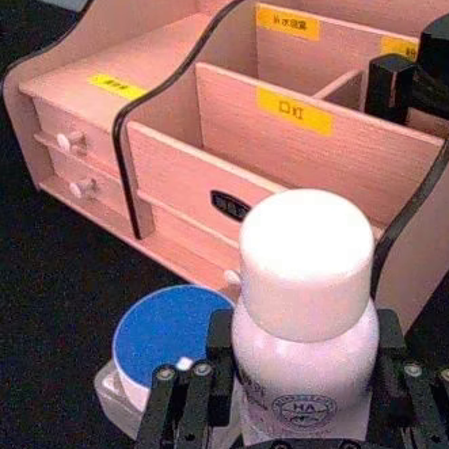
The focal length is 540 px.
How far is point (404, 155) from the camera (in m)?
0.256
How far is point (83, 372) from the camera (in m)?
0.267
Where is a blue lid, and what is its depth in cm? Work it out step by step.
Pixel: (163, 330)
Endpoints: (114, 359), (226, 298)
Span in the image = √((226 − 114)² + (359 − 298)²) = 128 px
Physical span ≈ 5.2 cm
Depth = focal length × physical span / span in the image = 540 × 5.2 / 128 = 21.9 cm
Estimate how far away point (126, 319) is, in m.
0.228
